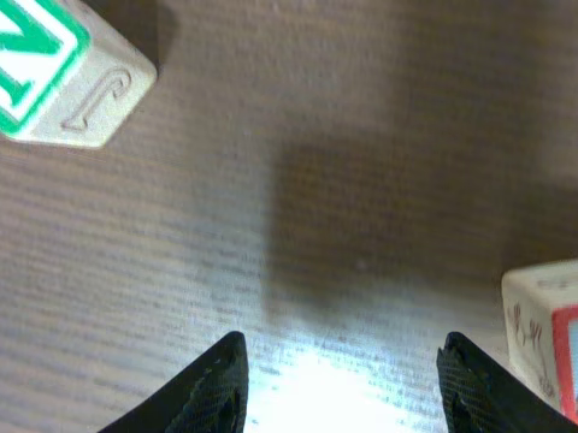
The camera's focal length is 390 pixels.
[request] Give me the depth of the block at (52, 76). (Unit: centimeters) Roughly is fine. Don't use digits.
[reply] Eight centimetres
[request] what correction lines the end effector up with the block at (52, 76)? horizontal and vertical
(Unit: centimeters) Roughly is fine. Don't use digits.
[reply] Six centimetres left / six centimetres up
